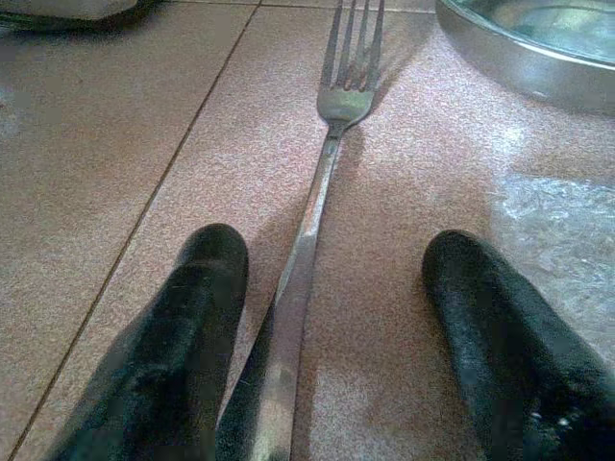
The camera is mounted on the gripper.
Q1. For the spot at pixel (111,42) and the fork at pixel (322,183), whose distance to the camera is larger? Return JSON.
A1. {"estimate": "spot at pixel (111,42)"}

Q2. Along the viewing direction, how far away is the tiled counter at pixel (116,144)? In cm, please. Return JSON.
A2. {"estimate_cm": 14.4}

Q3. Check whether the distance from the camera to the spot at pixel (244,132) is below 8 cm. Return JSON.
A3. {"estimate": false}

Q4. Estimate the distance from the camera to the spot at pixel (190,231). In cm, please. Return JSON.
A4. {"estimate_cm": 11.8}

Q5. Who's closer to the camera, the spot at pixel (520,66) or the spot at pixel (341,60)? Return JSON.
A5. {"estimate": "spot at pixel (520,66)"}

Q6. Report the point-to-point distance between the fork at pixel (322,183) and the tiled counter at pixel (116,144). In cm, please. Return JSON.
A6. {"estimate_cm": 8.0}

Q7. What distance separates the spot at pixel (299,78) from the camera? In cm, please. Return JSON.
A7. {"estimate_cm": 16.4}

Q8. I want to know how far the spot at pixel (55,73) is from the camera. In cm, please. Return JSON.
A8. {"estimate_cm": 17.4}

